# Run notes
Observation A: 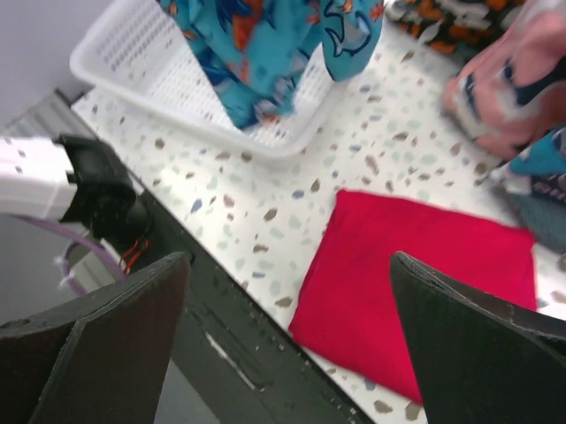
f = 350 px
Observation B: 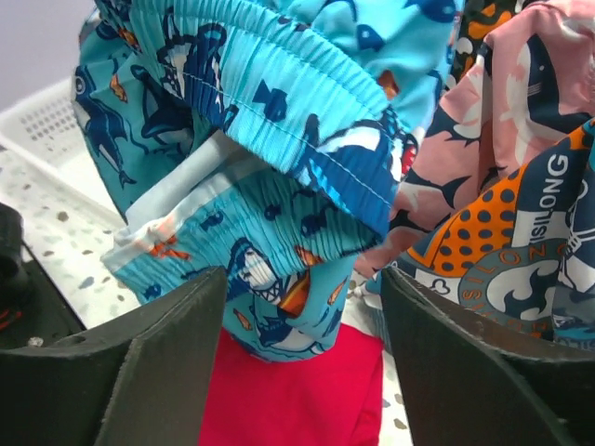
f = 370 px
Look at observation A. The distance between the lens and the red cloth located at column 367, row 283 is 38.1 cm.
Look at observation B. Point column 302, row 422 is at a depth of 42.4 cm.
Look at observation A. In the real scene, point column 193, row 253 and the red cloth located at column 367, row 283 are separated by 21.9 cm, point to point.
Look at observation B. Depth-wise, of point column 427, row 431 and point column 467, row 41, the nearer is point column 427, row 431.
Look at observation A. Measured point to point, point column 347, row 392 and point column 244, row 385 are 11.2 cm apart.
